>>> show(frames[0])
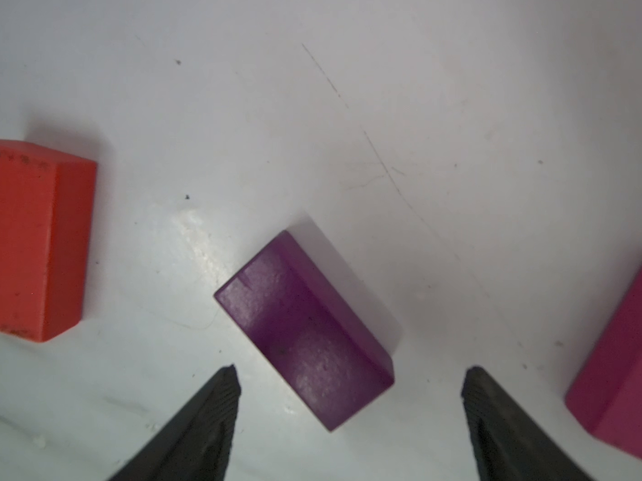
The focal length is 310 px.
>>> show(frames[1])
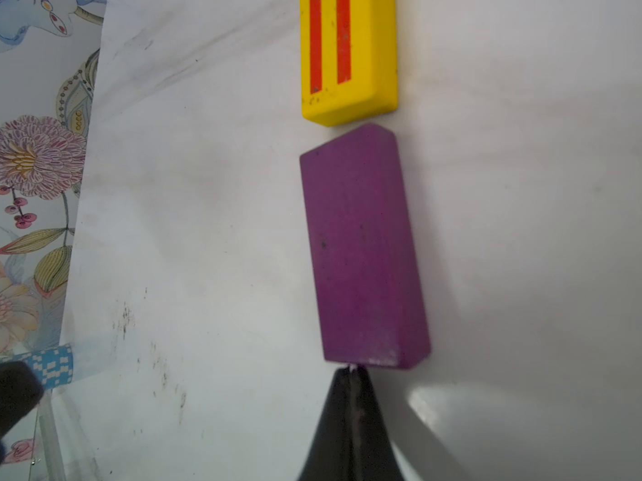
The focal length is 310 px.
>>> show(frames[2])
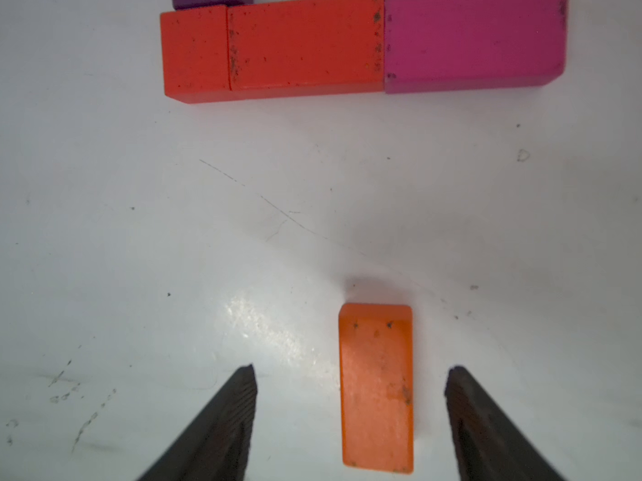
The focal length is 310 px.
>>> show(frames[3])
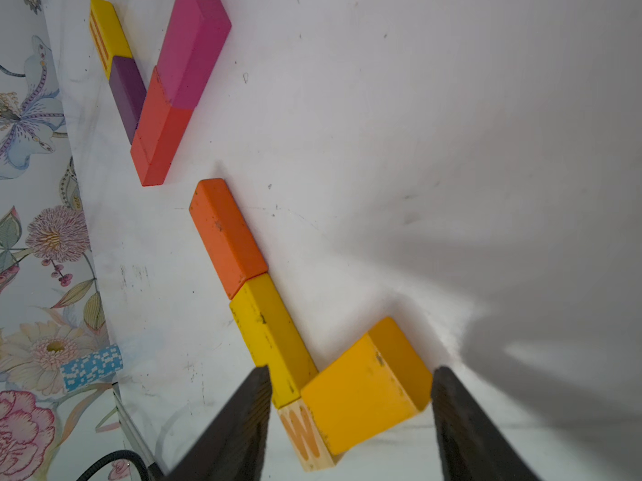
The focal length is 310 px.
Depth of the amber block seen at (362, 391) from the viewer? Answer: 11.3 cm
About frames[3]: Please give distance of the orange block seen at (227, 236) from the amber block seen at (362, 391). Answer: 9.8 cm
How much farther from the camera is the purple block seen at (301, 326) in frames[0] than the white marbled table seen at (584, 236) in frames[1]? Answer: 3.5 cm
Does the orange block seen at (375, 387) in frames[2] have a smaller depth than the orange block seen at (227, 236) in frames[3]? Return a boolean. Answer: true
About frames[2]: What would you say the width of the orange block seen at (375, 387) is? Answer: 2.8 cm
